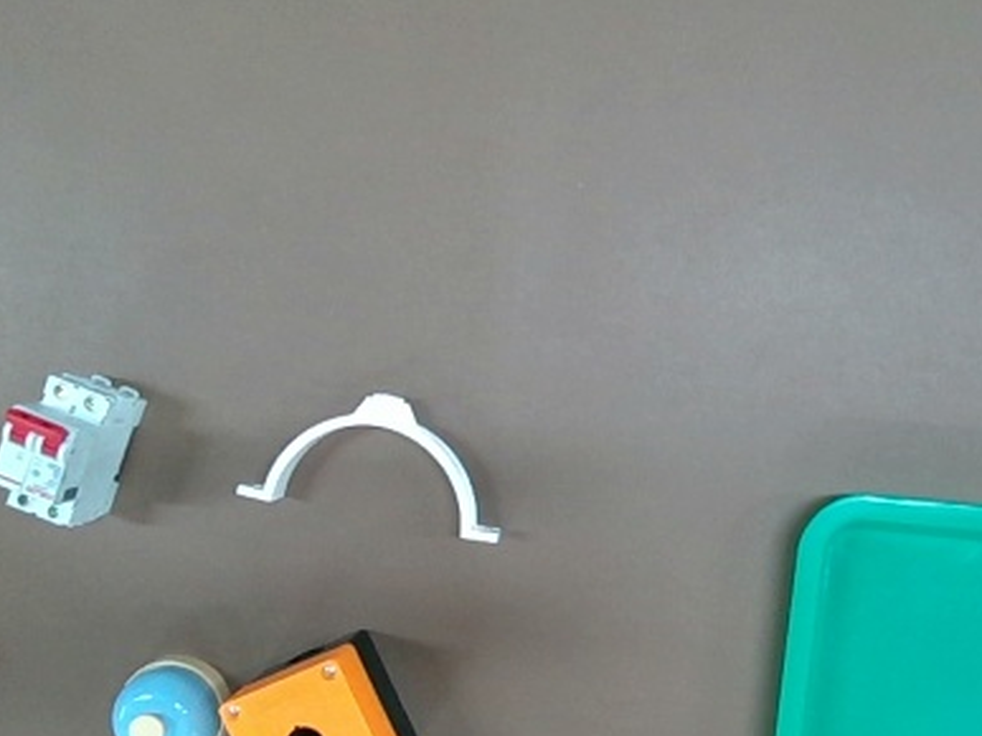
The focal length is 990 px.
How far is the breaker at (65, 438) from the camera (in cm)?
53.3
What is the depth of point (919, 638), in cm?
58.7
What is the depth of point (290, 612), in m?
0.59
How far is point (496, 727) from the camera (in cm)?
59.7
